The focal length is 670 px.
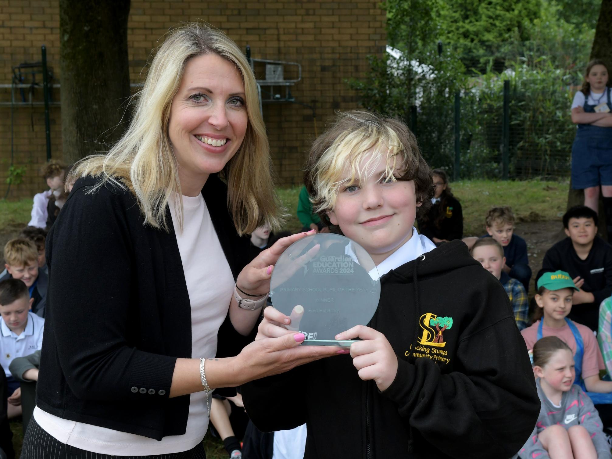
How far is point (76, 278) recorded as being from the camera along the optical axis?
66.9 inches

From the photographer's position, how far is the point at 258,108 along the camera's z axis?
206 centimetres

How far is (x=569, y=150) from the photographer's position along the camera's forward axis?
43.9ft

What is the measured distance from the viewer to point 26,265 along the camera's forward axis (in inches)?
225

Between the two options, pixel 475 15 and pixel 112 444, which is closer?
pixel 112 444

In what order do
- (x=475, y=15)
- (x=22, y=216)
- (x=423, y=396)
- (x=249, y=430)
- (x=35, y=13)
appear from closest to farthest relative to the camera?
1. (x=423, y=396)
2. (x=249, y=430)
3. (x=22, y=216)
4. (x=35, y=13)
5. (x=475, y=15)

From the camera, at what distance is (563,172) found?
13297 mm

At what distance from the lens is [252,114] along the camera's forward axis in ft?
6.61

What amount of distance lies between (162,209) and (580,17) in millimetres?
33851

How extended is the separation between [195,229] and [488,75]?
13.9 meters

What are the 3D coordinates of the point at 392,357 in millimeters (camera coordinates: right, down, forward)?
(198, 293, 1540)

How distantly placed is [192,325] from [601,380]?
407 centimetres

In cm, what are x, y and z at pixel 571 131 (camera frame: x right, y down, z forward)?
(534, -196, 1347)

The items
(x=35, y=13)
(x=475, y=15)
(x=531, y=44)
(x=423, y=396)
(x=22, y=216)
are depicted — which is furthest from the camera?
(x=475, y=15)

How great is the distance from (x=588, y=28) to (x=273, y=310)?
29815mm

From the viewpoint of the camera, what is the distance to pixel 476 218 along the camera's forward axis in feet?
29.0

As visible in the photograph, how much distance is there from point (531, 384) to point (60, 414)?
1214 mm

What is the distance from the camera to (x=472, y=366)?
1.63 metres

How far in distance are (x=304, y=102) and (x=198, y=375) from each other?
11.2 metres

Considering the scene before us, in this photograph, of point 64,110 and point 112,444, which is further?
point 64,110

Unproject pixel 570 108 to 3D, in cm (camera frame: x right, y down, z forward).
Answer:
(546, -250, 1382)

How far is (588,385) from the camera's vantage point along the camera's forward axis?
4.77 m

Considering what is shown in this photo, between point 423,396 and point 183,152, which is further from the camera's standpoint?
point 183,152
